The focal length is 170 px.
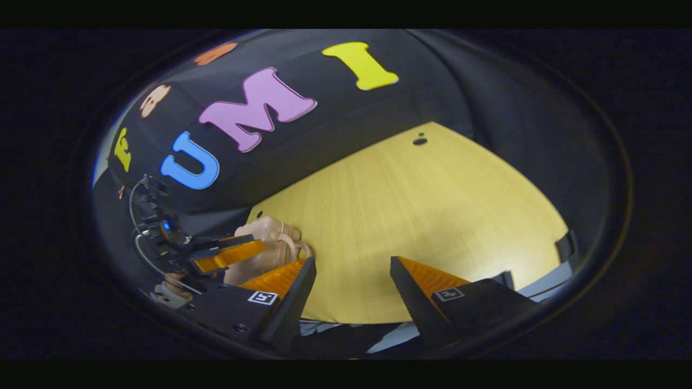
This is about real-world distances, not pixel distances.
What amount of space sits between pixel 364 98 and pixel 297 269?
58.0 centimetres

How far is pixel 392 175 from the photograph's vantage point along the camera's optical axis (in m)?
0.491

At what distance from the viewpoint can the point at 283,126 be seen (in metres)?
0.467

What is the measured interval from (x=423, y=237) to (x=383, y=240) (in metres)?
0.097

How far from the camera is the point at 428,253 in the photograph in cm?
29.5

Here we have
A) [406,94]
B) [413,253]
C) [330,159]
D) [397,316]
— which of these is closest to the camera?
[397,316]

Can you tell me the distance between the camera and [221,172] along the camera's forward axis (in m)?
0.540

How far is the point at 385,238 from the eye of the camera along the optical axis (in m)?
0.375

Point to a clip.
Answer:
(565, 246)

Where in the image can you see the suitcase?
(273, 234)

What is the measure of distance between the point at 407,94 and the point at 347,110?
0.246 meters

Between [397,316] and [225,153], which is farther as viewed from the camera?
[225,153]

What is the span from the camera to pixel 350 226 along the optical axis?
1.494 feet

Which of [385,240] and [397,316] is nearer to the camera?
[397,316]

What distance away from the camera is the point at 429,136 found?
0.513m

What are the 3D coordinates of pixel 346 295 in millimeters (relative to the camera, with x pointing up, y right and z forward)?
(-233, -1, 327)

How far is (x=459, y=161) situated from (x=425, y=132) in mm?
247

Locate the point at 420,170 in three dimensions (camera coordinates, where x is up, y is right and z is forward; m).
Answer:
(0.124, 0.223, 0.442)

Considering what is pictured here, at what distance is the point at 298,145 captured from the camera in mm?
561
